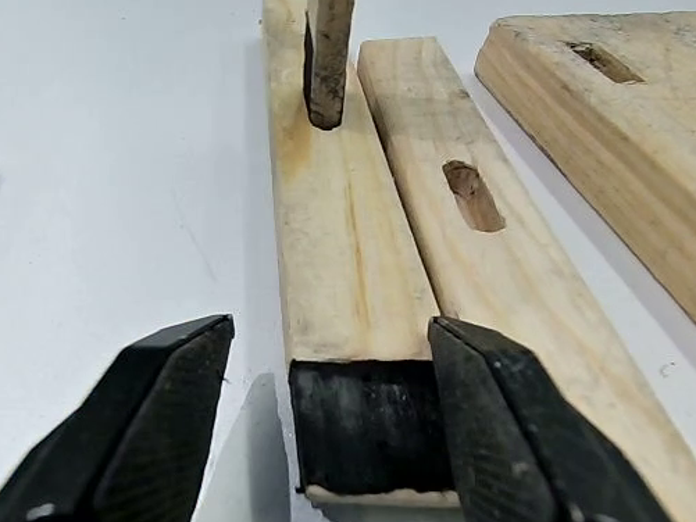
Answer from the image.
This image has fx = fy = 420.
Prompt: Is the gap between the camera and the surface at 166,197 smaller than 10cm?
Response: no

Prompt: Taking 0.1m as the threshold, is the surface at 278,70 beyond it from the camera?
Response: yes

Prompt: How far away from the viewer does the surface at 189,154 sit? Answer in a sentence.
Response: The surface at 189,154 appears at a camera distance of 17.2cm.

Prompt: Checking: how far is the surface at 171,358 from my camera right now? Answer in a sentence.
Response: The distance from the camera to the surface at 171,358 is 6.8cm.

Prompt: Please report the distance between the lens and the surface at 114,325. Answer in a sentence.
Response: Measured from the camera, the surface at 114,325 is 12.0cm away.

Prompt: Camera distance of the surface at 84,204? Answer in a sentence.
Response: Along the camera's viewing axis, the surface at 84,204 is 15.2cm out.

